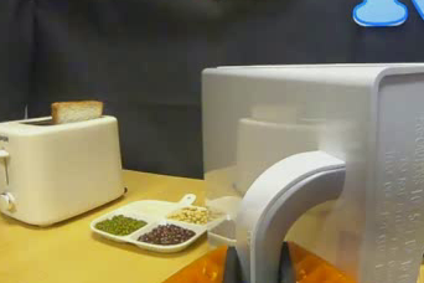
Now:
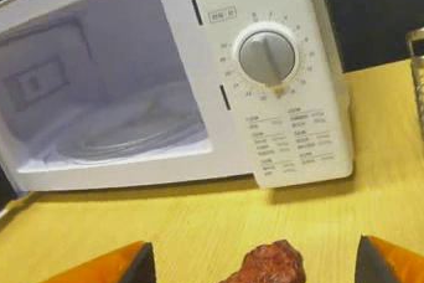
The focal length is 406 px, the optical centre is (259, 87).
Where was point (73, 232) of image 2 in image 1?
out of view
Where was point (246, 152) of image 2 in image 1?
out of view
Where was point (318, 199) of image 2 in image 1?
out of view
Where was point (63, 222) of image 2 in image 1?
hidden
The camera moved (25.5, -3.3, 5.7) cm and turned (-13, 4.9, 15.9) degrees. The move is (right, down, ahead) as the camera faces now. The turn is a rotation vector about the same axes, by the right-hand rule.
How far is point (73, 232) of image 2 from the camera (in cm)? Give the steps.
Match in image 1: out of view, so can't triangulate
Depth by eye ≈ 31.2 cm
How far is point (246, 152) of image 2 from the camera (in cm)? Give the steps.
Match in image 1: out of view, so can't triangulate
Depth by eye ≈ 31.4 cm
